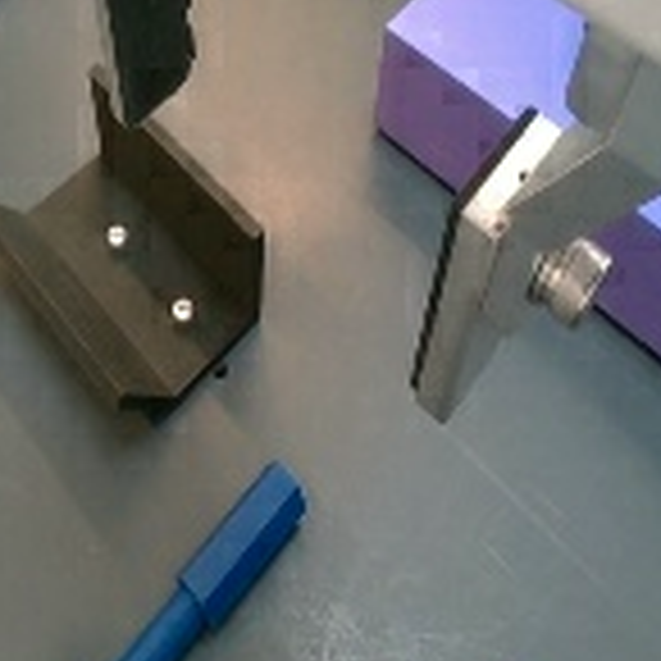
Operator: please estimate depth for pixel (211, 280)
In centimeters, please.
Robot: 35.2cm
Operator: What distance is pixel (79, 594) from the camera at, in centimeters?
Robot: 28.2cm
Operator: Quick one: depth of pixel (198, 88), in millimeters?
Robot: 424mm
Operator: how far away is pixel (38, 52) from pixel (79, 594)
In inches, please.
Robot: 10.6in
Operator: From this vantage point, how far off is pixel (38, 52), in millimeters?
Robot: 426mm
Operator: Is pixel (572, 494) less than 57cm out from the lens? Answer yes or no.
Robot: yes
